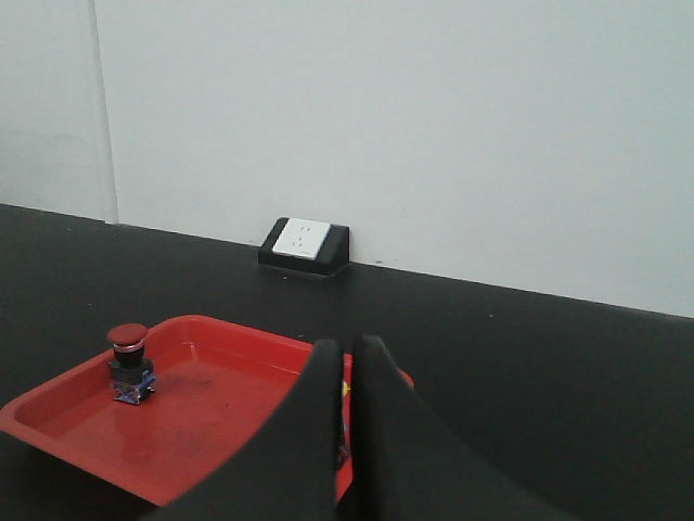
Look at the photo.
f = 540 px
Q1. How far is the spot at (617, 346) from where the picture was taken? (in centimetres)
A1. 71.9 cm.

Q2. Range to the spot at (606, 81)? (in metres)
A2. Maybe 0.774 m.

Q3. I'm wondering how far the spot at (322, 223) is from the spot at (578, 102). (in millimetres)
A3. roughly 470 mm

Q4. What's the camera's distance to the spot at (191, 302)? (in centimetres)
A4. I'd say 82.3 cm.

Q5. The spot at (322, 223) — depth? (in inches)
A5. Its depth is about 39.5 in.

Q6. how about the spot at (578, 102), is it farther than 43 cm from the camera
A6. Yep

